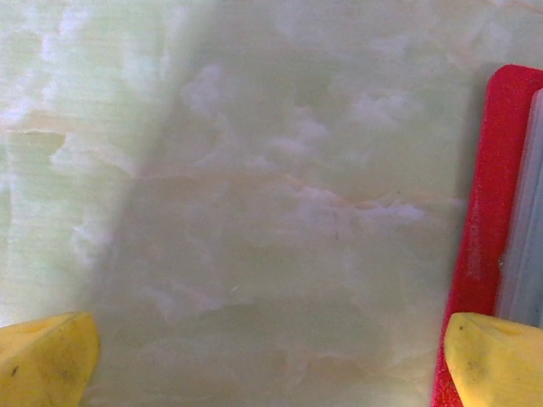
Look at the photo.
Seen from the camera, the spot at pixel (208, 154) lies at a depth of 4 inches.
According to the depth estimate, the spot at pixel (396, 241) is 4 inches from the camera.
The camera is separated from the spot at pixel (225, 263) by 4 inches.
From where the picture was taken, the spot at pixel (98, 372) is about 4 inches away.
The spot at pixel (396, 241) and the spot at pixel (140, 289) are 3 inches apart.
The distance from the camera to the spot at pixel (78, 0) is 4 inches.
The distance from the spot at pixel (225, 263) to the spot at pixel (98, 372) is 2 inches.
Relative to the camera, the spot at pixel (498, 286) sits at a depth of 4 inches.
